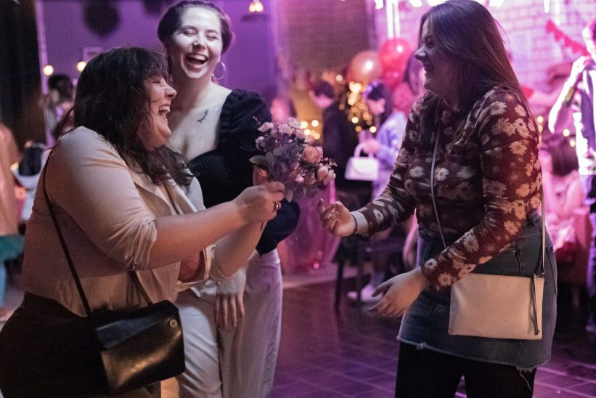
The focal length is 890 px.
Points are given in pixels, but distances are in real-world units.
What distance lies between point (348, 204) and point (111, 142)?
4.89m

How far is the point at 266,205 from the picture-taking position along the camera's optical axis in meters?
2.21

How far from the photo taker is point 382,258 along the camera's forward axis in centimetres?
781

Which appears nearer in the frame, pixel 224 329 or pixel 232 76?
pixel 224 329

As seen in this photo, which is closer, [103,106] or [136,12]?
[103,106]

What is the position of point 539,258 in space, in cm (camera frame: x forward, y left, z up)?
(247, -67, -16)

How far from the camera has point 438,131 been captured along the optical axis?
257 centimetres

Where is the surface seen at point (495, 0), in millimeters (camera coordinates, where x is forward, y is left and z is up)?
(7706, -1723, 1733)

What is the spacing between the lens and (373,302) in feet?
23.1

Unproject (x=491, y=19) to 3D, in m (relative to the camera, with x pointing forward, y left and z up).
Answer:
(2.49, -0.55, 0.50)

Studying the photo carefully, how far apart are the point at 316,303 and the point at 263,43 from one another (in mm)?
4133

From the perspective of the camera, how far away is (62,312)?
2.11 m

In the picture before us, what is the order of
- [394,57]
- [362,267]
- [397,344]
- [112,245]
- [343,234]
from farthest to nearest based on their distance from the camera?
[394,57], [362,267], [397,344], [343,234], [112,245]

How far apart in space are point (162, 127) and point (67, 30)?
7887 mm

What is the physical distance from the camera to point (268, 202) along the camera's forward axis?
221cm

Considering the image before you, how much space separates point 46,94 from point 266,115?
6.40 metres

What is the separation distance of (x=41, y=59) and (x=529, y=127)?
26.7 feet

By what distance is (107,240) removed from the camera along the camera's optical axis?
2039mm

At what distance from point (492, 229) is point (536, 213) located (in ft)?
0.80

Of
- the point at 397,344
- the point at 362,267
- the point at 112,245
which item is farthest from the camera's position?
the point at 362,267

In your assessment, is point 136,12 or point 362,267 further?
point 136,12

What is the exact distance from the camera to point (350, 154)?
9.61 metres

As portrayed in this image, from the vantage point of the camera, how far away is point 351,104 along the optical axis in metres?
9.83
